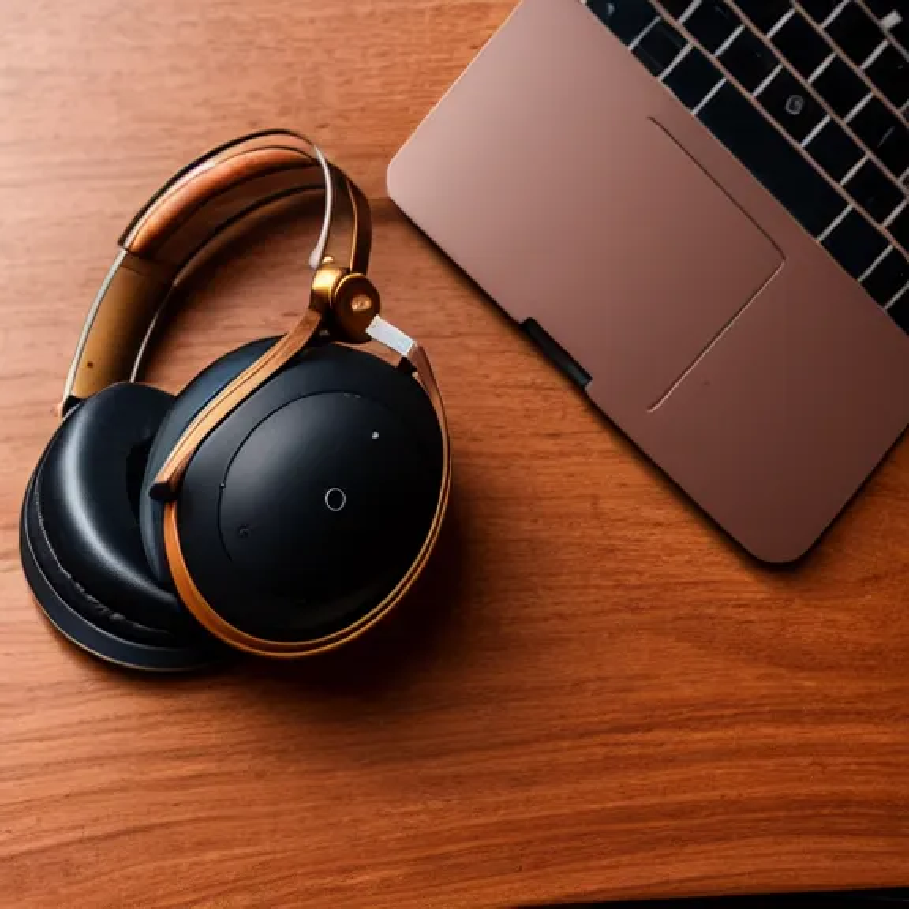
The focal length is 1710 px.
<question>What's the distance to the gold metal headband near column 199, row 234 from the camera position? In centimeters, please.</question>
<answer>approx. 66.0 cm</answer>
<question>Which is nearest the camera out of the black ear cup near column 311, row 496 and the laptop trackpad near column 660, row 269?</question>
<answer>the black ear cup</answer>
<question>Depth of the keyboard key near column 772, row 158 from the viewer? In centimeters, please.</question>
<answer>approx. 64.7 cm</answer>
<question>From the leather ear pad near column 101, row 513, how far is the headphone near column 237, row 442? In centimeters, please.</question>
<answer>approx. 8.0 cm</answer>
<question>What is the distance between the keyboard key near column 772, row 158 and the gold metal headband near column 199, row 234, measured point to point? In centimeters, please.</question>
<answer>approx. 22.1 cm</answer>
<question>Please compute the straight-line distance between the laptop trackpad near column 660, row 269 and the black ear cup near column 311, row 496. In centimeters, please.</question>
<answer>approx. 18.0 cm</answer>
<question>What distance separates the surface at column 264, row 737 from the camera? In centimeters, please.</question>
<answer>approx. 64.1 cm</answer>
